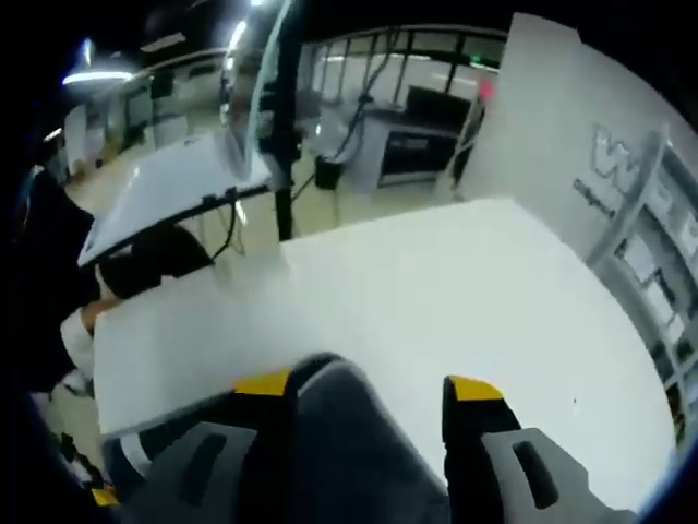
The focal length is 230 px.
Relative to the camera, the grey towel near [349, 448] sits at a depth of 15.7 centimeters.
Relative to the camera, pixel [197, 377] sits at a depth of 17.4 centimeters.
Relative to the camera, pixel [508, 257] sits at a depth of 42.5 centimeters.
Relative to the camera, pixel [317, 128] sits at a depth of 203.0 centimeters.
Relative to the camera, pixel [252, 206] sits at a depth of 164.0 centimeters.
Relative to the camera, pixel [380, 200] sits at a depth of 208.0 centimeters.
